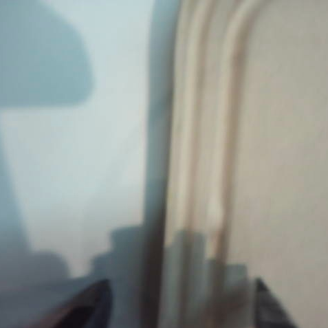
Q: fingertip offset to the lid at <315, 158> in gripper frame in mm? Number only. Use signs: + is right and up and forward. [+48, +25, +39]
